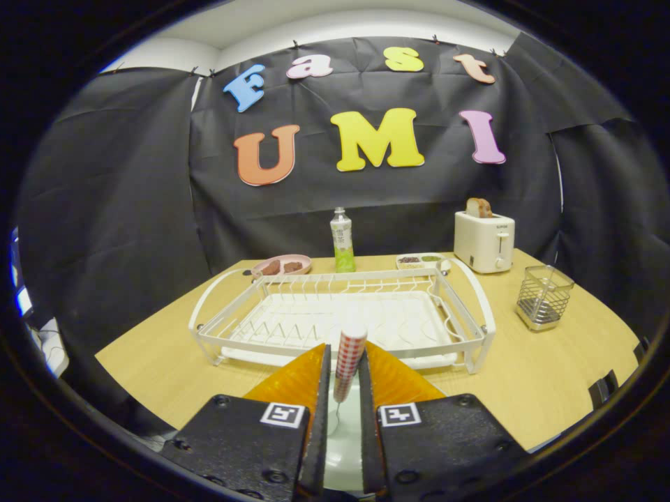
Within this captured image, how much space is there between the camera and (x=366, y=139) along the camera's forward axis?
0.779 metres

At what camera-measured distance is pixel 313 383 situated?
92 mm

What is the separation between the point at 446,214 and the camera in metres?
0.803

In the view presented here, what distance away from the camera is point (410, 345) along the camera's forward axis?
293 millimetres

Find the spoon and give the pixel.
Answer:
(350,358)

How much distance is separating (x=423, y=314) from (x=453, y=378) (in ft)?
0.574

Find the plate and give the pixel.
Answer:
(342,446)

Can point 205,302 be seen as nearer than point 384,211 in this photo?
Yes

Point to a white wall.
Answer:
(328, 28)

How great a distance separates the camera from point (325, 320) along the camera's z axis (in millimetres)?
389

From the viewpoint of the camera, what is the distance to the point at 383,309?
407 mm

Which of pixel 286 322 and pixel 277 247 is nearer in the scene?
pixel 286 322

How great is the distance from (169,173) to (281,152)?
21.04 inches

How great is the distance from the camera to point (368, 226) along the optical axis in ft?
2.839

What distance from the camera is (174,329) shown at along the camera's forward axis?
376 millimetres

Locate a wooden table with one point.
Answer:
(544,391)

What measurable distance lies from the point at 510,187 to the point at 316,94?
96.1 centimetres

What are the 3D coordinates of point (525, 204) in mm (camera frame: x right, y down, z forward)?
(853, -252, 715)

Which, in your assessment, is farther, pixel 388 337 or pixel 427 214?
pixel 427 214

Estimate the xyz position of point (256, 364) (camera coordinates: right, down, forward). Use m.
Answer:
(-0.122, 0.195, 0.284)

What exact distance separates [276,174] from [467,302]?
0.852 meters
